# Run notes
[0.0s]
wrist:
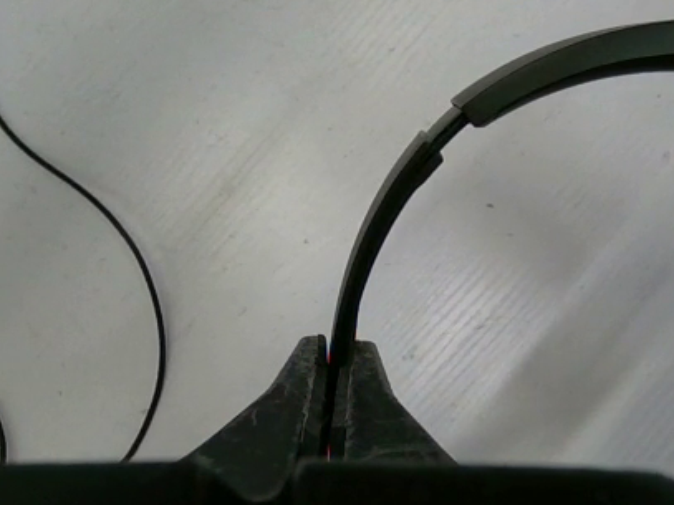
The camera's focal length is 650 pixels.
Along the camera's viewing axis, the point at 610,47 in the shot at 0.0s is 109 mm out.
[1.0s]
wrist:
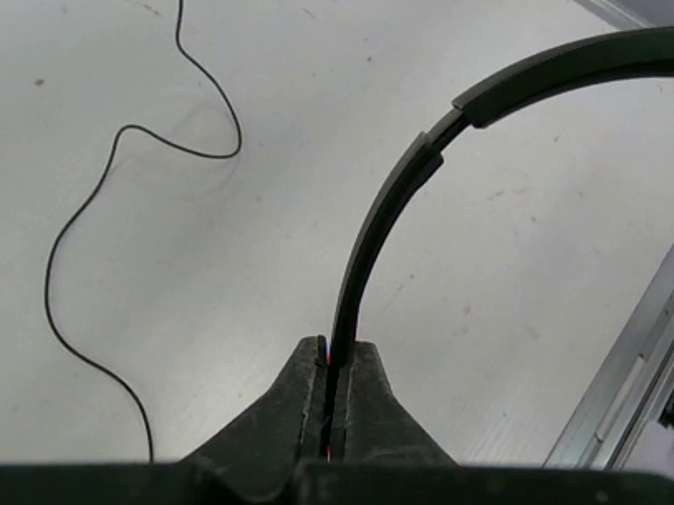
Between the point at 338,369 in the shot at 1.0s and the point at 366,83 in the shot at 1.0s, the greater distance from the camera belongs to the point at 366,83 in the shot at 1.0s.
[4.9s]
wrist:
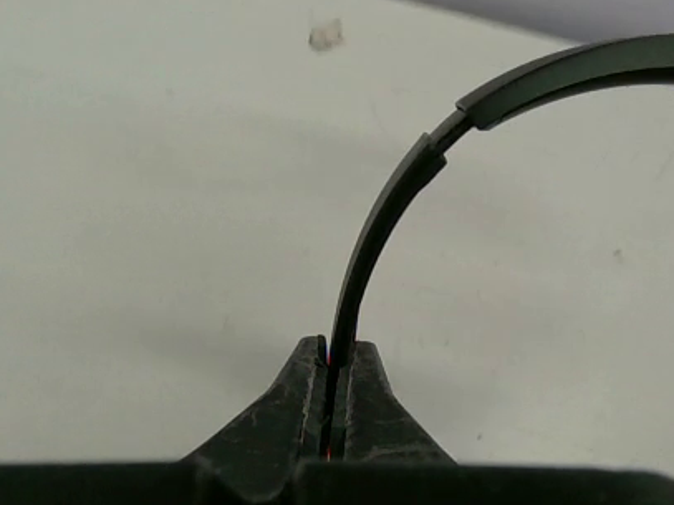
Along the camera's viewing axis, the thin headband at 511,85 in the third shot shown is 113 mm out.
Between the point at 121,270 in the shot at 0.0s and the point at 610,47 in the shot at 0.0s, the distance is 212 mm.
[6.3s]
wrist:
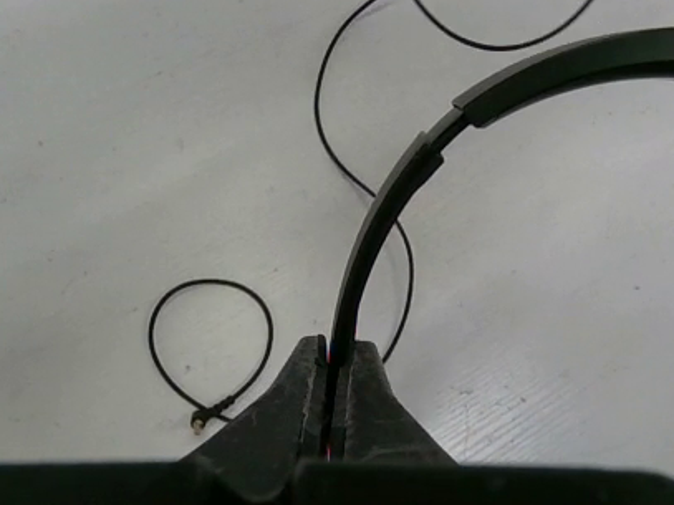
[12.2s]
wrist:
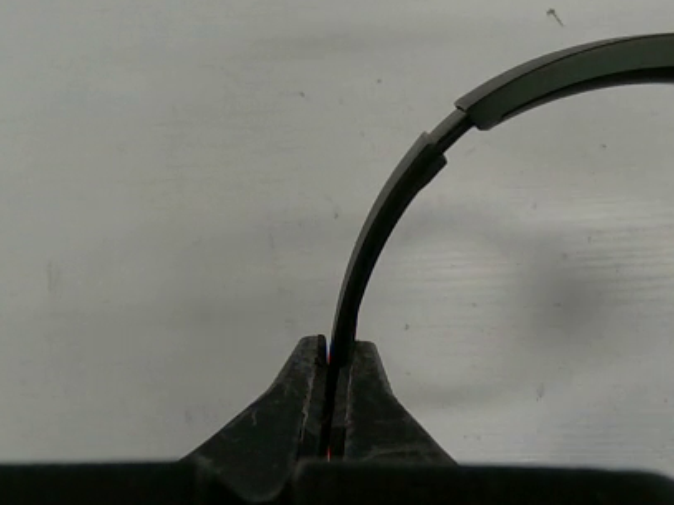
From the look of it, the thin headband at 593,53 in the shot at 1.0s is 109 mm from the camera.
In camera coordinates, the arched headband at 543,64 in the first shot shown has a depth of 112 mm.
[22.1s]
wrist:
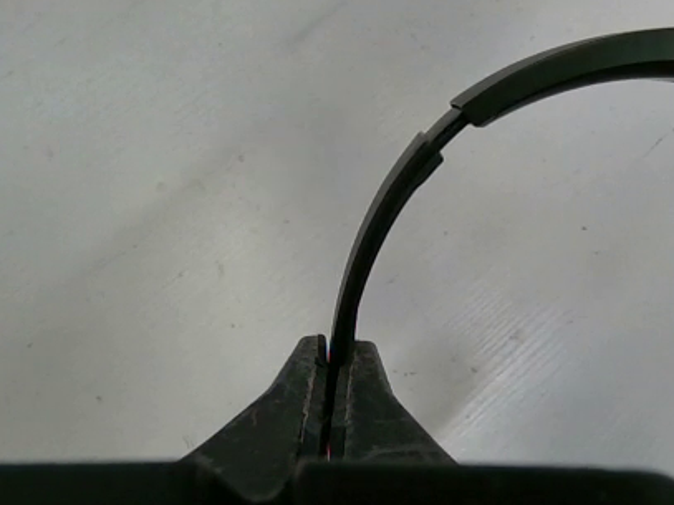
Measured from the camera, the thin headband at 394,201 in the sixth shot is 125 mm away.
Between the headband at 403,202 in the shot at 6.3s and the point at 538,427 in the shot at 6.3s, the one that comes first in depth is the headband at 403,202 in the shot at 6.3s.
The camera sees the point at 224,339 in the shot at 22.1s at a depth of 313 mm.
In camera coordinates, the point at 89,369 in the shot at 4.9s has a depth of 401 mm.
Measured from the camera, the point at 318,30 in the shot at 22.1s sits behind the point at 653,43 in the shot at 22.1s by 234 mm.
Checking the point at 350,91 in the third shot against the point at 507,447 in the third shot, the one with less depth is the point at 507,447 in the third shot.
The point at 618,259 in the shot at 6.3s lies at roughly 382 mm from the camera.
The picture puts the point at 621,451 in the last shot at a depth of 335 mm.
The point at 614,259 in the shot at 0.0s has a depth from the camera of 279 mm.
